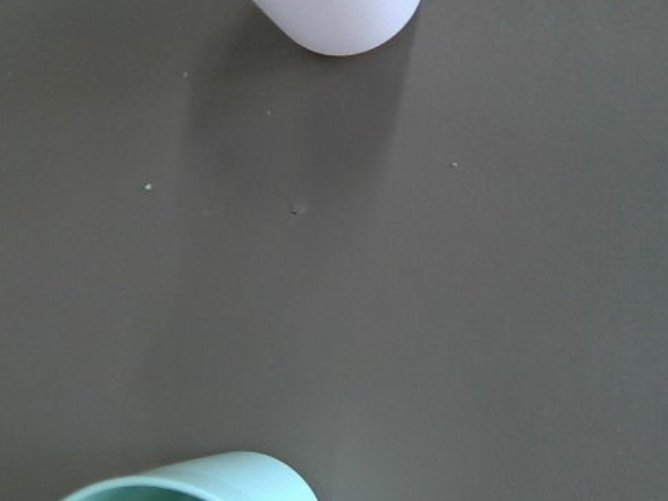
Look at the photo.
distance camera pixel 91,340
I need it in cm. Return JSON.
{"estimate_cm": 24.0}
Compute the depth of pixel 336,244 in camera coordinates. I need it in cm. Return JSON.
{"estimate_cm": 22.9}
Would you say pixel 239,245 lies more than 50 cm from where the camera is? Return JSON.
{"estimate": false}
